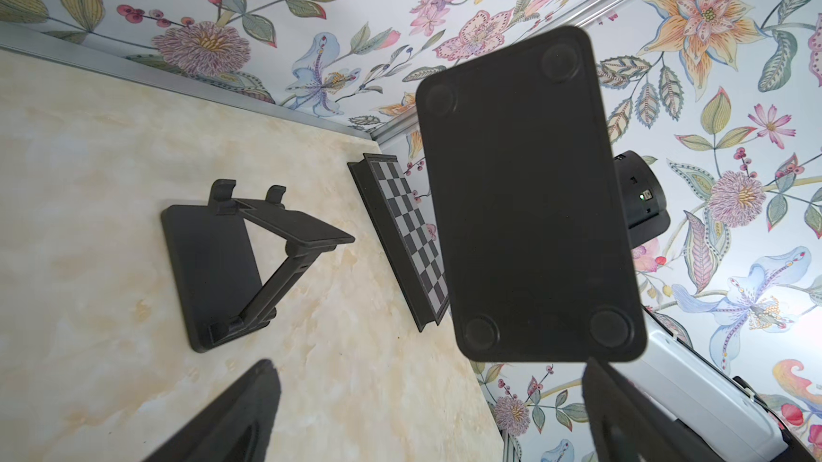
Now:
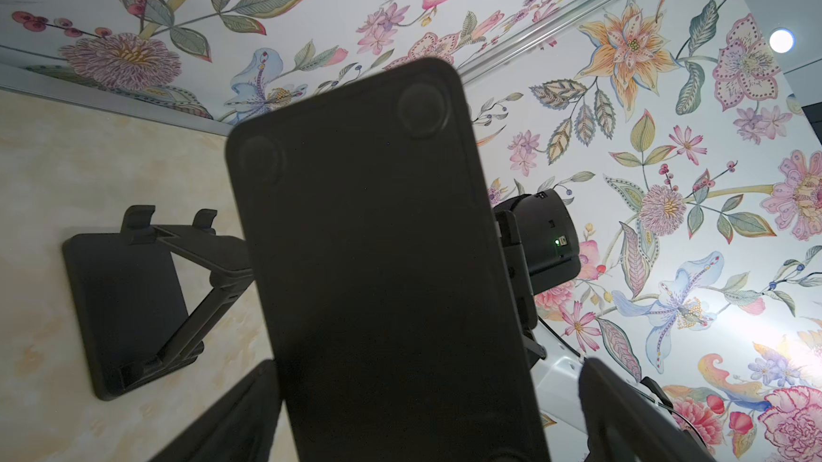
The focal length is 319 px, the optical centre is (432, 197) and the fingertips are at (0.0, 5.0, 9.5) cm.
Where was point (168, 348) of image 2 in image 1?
[248, 311]
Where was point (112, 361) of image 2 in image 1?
[201, 319]
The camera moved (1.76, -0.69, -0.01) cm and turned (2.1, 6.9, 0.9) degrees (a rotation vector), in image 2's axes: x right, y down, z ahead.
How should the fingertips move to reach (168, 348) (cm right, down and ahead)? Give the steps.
In image 1: (248, 311)
Lens distortion: small
Corrected for the turn = (248, 311) rotated by (-2.1, -6.9, -0.9) degrees = (192, 338)
Parallax in x = 192 - 168 = 24 px
Pixels from centre = 192 - 432 = -240 px
Depth = (focal length · move right - pixels from centre · move ahead) / parallax = (319 · 1.76 - (-240) · (-0.01)) / 24 = (561.44 - 2.4) / 24 = 559.04 / 24 = 23.3 cm
Right of the camera ≈ -19.4 cm
Down from the camera ≈ 10.4 cm
From the fingertips = (right, down, depth) - fingertips = (-19.4, 10.4, 23.3) - (0.0, 5.0, 9.5) = (-19.4, 5.4, 13.8) cm
Is that point where the fingertips would close? no
